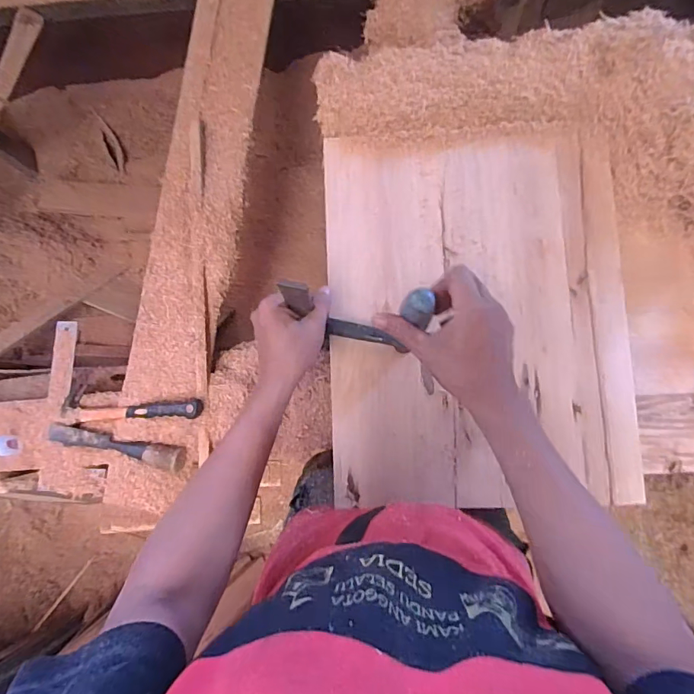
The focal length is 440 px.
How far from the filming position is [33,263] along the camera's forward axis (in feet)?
4.237

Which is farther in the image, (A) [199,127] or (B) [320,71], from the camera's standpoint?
(A) [199,127]

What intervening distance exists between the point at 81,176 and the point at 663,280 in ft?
5.797

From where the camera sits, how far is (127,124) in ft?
5.350

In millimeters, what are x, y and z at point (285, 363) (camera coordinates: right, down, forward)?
(-65, 17, 459)

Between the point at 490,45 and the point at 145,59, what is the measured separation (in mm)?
1472

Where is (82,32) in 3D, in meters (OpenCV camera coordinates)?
(-0.877, -1.043, 1.411)

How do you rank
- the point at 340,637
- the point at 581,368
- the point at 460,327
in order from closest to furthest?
the point at 340,637 → the point at 460,327 → the point at 581,368

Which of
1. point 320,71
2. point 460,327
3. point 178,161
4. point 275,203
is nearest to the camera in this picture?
point 460,327

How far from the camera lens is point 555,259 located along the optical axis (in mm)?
606

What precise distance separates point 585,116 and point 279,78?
1054 millimetres

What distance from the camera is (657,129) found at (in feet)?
1.921

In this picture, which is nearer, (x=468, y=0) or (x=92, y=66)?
(x=468, y=0)

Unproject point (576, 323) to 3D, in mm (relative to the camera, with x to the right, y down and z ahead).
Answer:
(306, -33, 596)

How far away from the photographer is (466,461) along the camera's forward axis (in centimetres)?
58.1

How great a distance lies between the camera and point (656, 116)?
1.920 feet

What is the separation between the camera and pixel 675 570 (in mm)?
1461

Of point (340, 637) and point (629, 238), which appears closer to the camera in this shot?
point (340, 637)

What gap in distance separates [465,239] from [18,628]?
1.827 metres

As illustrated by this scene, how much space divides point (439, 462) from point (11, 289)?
1.330 m

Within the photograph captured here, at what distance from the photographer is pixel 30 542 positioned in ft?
4.585

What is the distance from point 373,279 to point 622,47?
0.468m

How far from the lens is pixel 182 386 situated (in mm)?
757
